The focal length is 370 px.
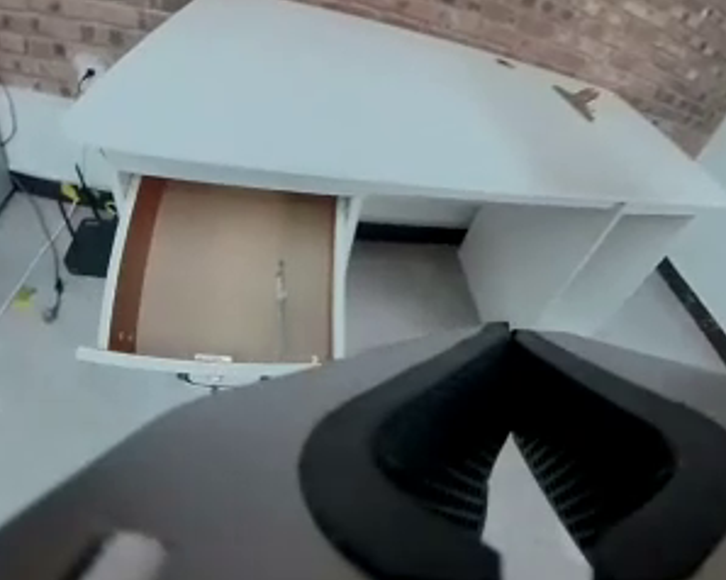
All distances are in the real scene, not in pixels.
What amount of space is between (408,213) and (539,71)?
64.1cm

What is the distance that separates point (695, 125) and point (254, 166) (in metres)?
1.718

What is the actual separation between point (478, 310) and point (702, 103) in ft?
4.199

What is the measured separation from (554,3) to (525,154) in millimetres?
616

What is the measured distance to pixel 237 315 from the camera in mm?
595

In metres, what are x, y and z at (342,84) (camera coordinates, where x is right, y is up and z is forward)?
(-0.049, 0.308, 0.527)

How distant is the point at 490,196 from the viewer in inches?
17.72

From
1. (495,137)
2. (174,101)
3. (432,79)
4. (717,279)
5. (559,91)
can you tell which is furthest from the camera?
(717,279)

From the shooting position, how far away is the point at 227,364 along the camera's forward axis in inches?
17.32

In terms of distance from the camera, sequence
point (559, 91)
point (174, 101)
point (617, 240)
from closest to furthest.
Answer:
point (174, 101), point (559, 91), point (617, 240)

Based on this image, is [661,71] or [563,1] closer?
[563,1]

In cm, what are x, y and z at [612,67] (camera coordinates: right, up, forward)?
(77.1, 68.3, 83.3)

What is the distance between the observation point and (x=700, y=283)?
50.44 inches

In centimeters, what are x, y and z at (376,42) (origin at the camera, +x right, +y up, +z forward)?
(-0.4, 50.0, 66.6)

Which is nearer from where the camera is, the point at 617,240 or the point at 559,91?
the point at 559,91

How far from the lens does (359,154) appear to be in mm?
431

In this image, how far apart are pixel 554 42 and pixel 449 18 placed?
337mm

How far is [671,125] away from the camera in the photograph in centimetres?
102.8

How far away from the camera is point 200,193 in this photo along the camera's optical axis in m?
0.619

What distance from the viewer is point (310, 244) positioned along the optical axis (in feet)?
2.071

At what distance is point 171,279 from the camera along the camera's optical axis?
1.929 ft

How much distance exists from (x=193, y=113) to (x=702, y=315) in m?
1.962

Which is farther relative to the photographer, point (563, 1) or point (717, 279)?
point (717, 279)
